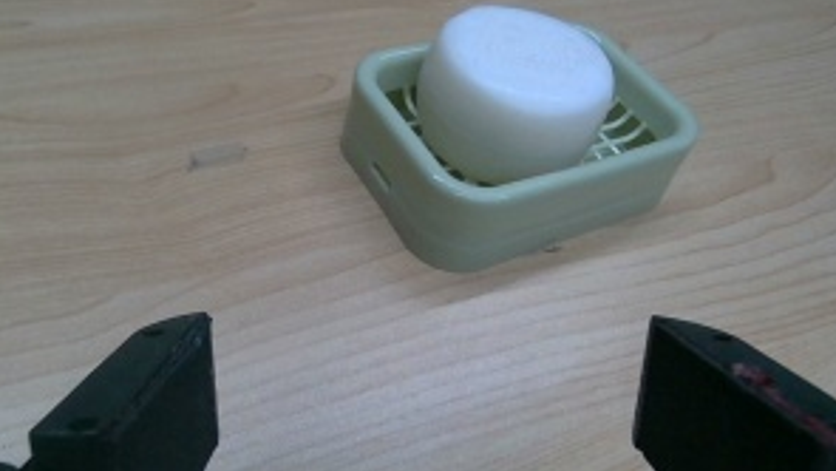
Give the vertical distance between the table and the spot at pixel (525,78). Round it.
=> About 5 cm.
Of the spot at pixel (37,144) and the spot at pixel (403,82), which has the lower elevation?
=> The spot at pixel (37,144).
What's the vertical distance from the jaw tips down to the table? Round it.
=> About 7 cm.
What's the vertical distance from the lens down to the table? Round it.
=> About 16 cm.
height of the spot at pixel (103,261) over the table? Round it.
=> About 0 cm.
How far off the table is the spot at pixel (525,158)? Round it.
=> About 3 cm.
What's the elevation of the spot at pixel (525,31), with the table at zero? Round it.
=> About 5 cm.
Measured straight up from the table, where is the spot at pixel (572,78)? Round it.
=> About 5 cm.
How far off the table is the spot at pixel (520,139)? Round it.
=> About 4 cm.
